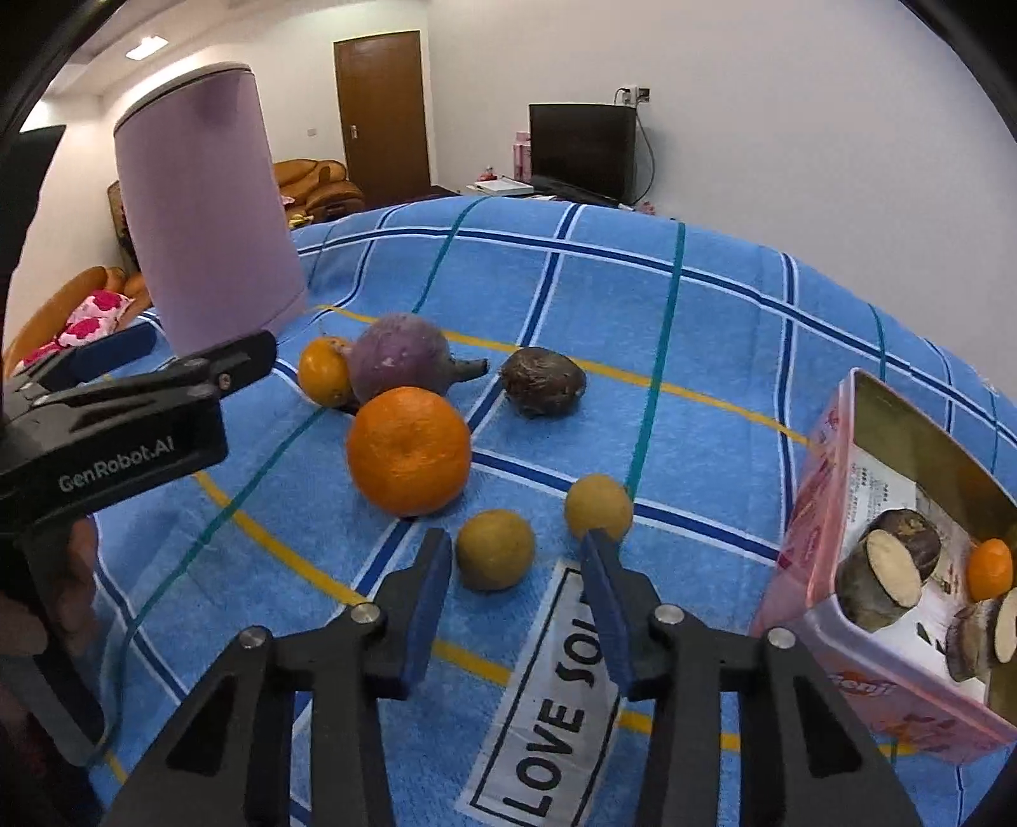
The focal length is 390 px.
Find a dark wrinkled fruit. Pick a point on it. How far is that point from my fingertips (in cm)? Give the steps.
Where the fingertips would meet: at (516, 545), depth ≈ 12.9 cm
Dark wrinkled fruit: at (542, 382), depth ≈ 17.0 cm
Forward = object depth - fingertip depth = 17.0 - 12.9 = 4.1 cm
Right of the fingertips ≈ 1.2 cm
Down from the fingertips ≈ -6.1 cm
Straight-line distance = sqrt(forward^2 + right^2 + down^2) = sqrt(4.1^2 + 1.2^2 + (-6.1)^2) = 7.4 cm
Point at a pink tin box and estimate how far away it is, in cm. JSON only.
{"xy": [797, 541], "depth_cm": 11.7}
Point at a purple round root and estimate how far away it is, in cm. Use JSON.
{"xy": [398, 360], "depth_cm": 15.2}
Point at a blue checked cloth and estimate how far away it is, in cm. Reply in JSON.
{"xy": [731, 357], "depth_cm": 19.8}
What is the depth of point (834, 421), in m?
0.136
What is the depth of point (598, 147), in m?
1.307
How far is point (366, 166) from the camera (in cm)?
315.6
